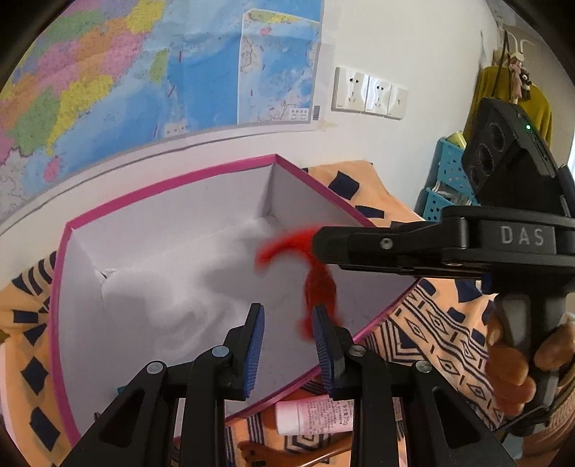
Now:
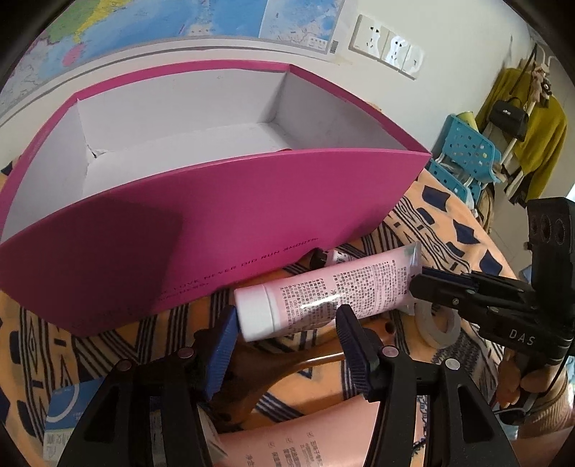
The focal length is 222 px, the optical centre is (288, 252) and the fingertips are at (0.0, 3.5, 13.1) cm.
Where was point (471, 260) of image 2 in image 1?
[471, 322]
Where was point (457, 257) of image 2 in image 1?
[457, 325]
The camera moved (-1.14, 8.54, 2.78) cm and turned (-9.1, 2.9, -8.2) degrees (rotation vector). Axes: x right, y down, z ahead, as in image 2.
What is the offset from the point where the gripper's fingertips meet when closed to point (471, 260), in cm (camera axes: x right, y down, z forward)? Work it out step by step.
In image 1: (471, 322)
Lens distortion: too large to triangulate
Depth by eye: about 22.2 cm
Right of the camera: about 24.4 cm
Down from the camera: about 1.1 cm
From the fingertips = (right, down, depth) - fingertips = (24.4, 1.1, 22.2) - (0.0, 3.5, 13.1) = (24.4, -2.4, 9.1) cm
Between the fingers? no
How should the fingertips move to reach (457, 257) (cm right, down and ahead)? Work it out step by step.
In image 1: (457, 325)
Lens distortion: too large to triangulate
Depth by eye: about 22.7 cm
Right of the camera: about 21.9 cm
Down from the camera: about 0.6 cm
From the fingertips = (right, down, depth) - fingertips = (21.9, 0.6, 22.7) - (0.0, 3.5, 13.1) = (21.9, -2.9, 9.6) cm
Between the fingers? no
